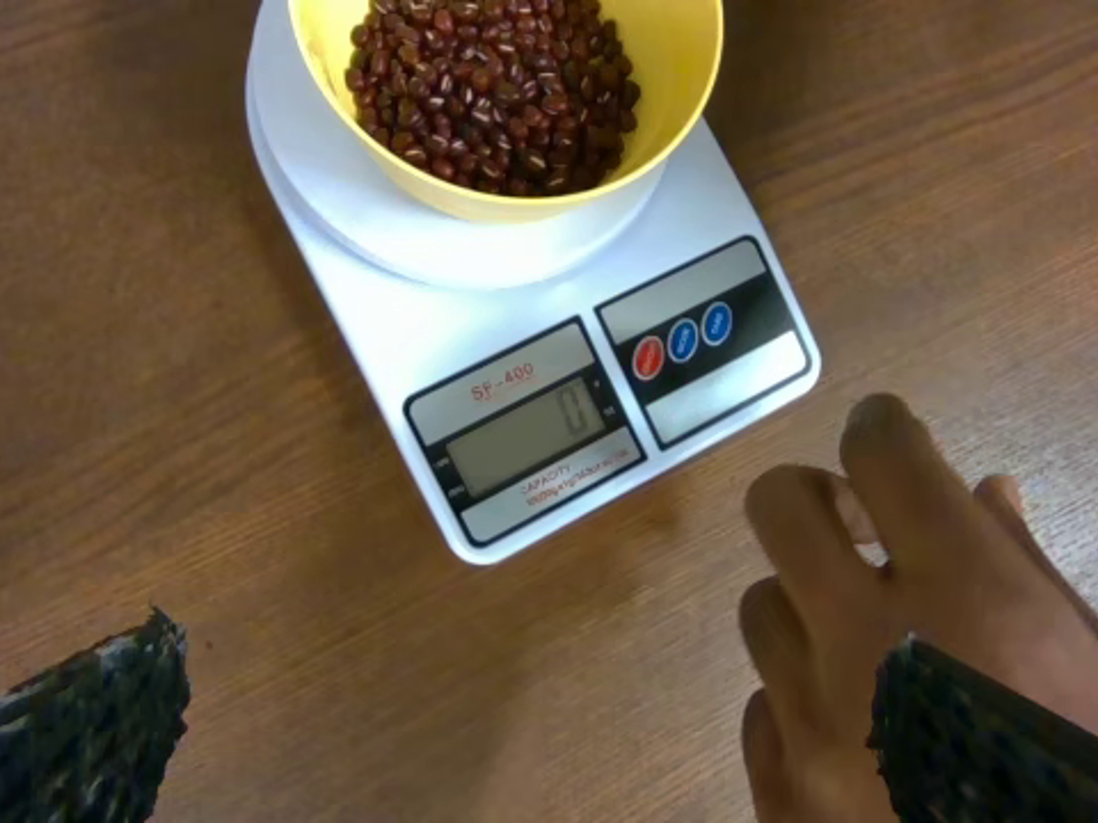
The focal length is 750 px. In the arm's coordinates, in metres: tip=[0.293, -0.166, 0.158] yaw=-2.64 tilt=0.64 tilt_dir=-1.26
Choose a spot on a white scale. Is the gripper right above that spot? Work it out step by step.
White scale: at (543, 364)
Spot straight below the gripper: (472, 589)
Gap right in the image ≈ 0.020 m
Gap up in the image ≈ 0.077 m
Image right, in the arm's axes = (cos(yaw), sin(yaw)) = (cos(-2.64), sin(-2.64)) = (-0.877, -0.481)
Image up, in the arm's axes = (-sin(yaw), cos(yaw)) = (0.481, -0.877)
Move = gap right × image right + gap up × image up = 0.020 × (-0.877, -0.481) + 0.077 × (0.481, -0.877) = (0.019, -0.077) m
Goal = tip + move = (0.293, -0.166) + (0.019, -0.077) = (0.312, -0.243) m
Distance to move = √(0.019² + (-0.077)²) = 0.079 m
Lined up (within 0.02 m)? 0.079 ≥ 0.02, so no
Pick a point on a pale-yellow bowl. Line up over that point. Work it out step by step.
Pale-yellow bowl: at (495, 115)
Spot straight below the gripper: (472, 589)
Gap right in the image ≈ 0.000 m
Gap up in the image ≈ 0.146 m
Image right, in the arm's axes = (cos(yaw), sin(yaw)) = (cos(-2.64), sin(-2.64)) = (-0.877, -0.481)
Image up, in the arm's axes = (-sin(yaw), cos(yaw)) = (0.481, -0.877)
Move = gap right × image right + gap up × image up = 0.000 × (-0.877, -0.481) + 0.146 × (0.481, -0.877) = (0.070, -0.128) m
Goal = tip + move = (0.293, -0.166) + (0.070, -0.128) = (0.363, -0.294) m
Distance to move = √(0.070² + (-0.128)²) = 0.146 m
Already lined up (within 0.02 m)? 0.146 ≥ 0.02, so no
